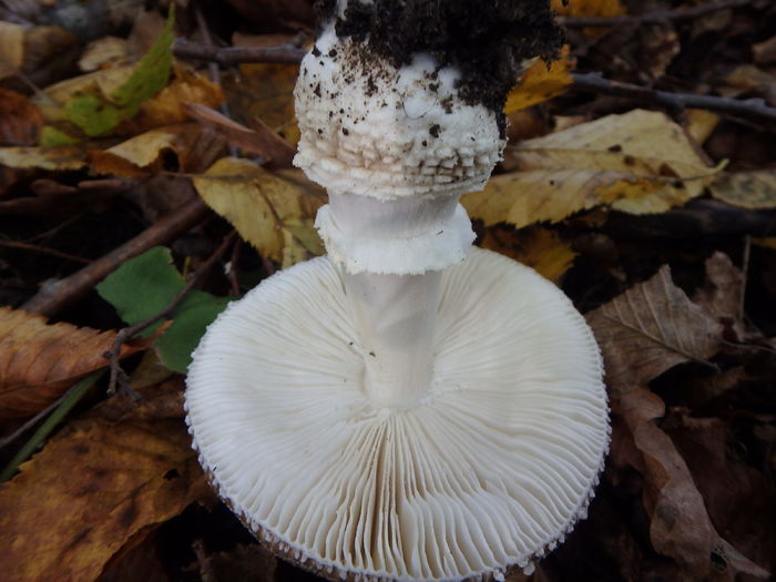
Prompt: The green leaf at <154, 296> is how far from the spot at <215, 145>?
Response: 5.4 cm

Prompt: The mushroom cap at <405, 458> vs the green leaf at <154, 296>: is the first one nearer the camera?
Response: yep

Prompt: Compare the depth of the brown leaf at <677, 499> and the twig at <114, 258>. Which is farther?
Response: the twig

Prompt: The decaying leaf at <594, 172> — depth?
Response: 22.9 cm

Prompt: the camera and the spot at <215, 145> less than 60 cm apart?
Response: yep

